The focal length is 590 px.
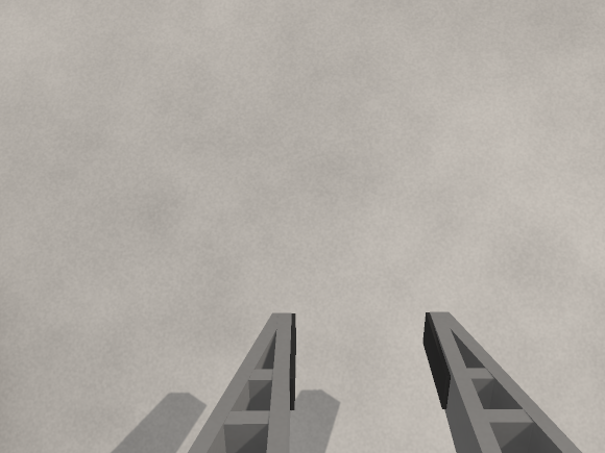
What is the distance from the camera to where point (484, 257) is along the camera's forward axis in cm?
14.0

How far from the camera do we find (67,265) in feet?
0.469

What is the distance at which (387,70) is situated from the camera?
15.3 centimetres

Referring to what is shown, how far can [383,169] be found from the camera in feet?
0.480

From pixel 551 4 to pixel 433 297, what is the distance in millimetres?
86

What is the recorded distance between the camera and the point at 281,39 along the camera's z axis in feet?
0.515

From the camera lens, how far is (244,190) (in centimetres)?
14.6

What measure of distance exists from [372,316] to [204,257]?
0.139 feet

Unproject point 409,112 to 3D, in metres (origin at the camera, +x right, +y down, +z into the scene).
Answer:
(0.027, -0.029, 0.150)

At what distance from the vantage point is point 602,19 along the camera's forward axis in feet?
0.509

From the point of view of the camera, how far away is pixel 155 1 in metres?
0.161

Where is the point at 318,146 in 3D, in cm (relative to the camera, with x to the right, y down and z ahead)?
(0.4, -2.0, 14.9)

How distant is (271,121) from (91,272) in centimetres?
5.8

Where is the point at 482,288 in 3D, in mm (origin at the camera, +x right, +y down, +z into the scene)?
(42, 15, 138)

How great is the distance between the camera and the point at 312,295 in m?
0.139

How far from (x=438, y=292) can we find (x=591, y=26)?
3.28 inches
